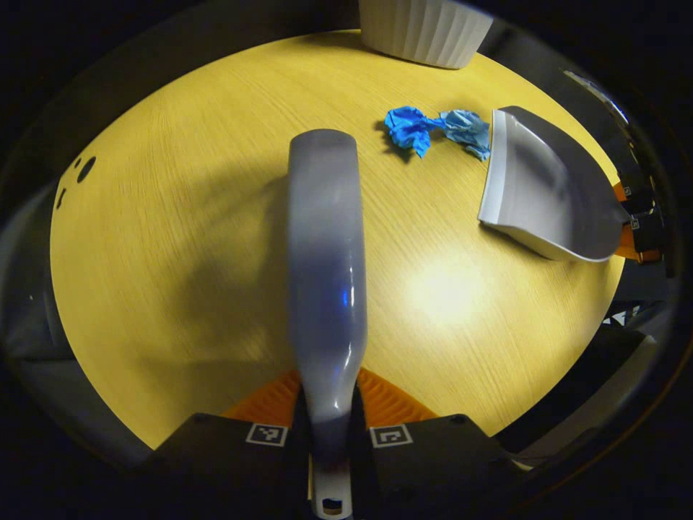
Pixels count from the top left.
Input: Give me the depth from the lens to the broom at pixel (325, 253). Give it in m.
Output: approx. 0.094 metres
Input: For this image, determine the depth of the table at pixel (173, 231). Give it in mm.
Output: approx. 136 millimetres
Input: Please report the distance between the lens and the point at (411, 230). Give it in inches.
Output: approx. 6.3 inches
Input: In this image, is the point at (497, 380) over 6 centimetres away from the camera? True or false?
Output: true
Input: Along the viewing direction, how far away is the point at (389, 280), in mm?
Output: approx. 151 millimetres
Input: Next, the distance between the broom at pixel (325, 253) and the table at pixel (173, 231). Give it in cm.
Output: approx. 13.1 centimetres
